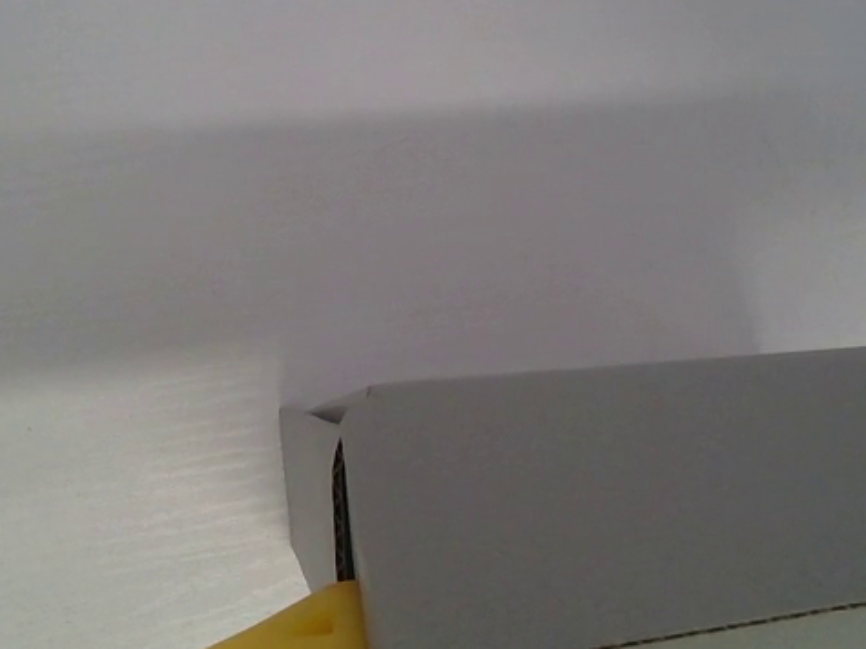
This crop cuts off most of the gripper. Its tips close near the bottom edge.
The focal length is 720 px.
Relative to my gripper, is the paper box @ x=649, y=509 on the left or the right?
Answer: In the photo, the paper box @ x=649, y=509 is found to the right of the gripper.
